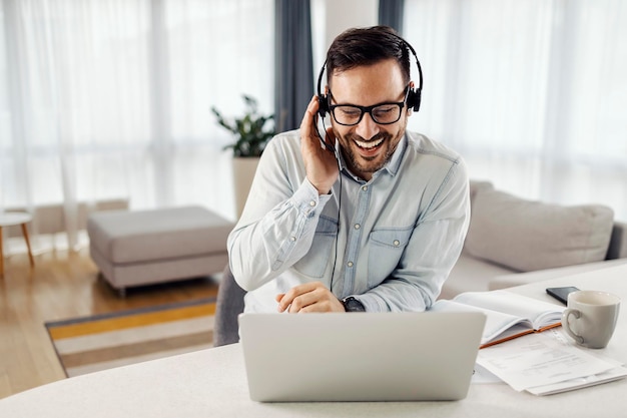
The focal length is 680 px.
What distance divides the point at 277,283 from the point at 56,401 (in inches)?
28.5

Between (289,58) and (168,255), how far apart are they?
2.41 metres

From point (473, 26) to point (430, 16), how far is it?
0.51 meters

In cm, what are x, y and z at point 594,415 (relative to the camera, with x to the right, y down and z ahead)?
(44, 33, 107)

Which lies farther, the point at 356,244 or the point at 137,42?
the point at 137,42

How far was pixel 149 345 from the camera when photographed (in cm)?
325

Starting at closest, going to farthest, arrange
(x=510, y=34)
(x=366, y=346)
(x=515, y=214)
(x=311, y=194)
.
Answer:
1. (x=366, y=346)
2. (x=311, y=194)
3. (x=515, y=214)
4. (x=510, y=34)

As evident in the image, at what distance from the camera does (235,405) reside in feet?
3.57

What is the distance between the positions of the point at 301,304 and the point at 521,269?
7.01ft

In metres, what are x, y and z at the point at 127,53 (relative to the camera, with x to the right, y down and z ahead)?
(-1.42, -1.19, 5.19)

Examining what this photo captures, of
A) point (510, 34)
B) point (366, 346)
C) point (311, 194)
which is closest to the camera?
point (366, 346)

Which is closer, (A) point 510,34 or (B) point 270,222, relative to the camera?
(B) point 270,222

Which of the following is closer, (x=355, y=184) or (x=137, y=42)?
(x=355, y=184)

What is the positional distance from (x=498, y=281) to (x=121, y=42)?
3.60m

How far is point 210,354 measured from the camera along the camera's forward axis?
129 centimetres

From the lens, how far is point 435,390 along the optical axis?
109 centimetres

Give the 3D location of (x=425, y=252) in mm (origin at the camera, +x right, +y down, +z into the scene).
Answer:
(272, 105, 1650)

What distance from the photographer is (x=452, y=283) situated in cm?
304

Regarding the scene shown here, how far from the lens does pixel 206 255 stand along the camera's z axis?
407cm

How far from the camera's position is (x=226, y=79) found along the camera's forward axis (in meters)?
5.62

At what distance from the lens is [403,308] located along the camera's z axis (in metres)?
1.58

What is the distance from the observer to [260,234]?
1.56 metres

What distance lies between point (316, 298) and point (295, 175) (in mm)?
475
